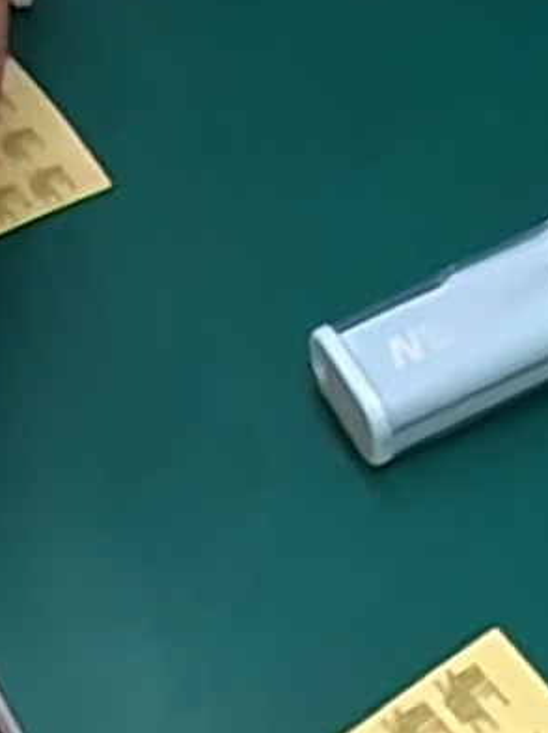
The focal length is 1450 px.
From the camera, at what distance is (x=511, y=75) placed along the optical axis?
548 millimetres

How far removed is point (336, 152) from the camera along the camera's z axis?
1.807 ft

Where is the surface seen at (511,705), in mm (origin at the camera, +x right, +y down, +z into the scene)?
(58, 82, 370)

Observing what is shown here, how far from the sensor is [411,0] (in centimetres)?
57.9

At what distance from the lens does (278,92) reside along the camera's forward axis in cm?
55.6

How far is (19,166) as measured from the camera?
0.491 metres

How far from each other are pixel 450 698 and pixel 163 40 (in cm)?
28.9

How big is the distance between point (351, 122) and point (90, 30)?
10.7 cm

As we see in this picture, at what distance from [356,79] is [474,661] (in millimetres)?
264

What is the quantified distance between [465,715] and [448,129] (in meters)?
0.251

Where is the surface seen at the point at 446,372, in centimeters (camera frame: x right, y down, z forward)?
(4.8, 0.1, 40.9)

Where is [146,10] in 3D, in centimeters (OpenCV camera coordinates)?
(-5.0, -14.0, 55.6)

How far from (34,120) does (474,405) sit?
192mm

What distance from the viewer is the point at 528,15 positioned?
0.567 meters

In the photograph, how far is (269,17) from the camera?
56.7 cm

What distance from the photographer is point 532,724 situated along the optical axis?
1.205 ft

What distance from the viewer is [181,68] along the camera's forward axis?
1.800ft
